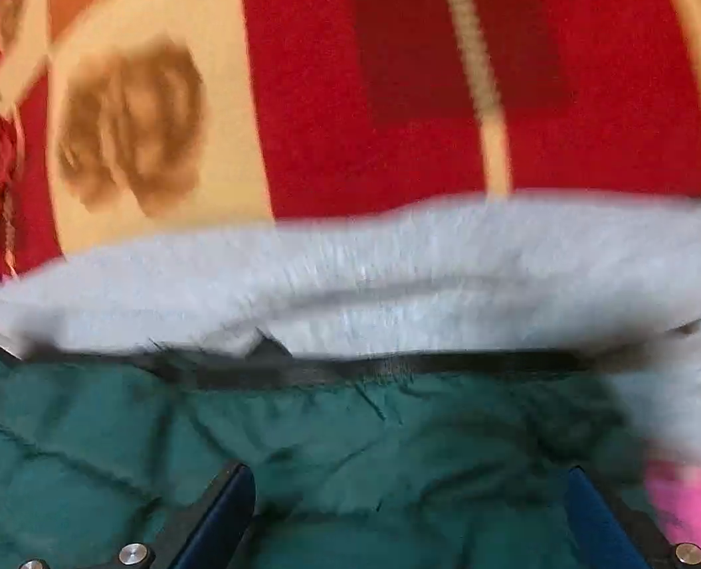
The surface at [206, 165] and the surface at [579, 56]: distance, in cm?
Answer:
It's about 24 centimetres.
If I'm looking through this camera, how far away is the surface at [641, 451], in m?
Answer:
About 0.13 metres.
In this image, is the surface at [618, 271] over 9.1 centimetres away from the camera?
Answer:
yes
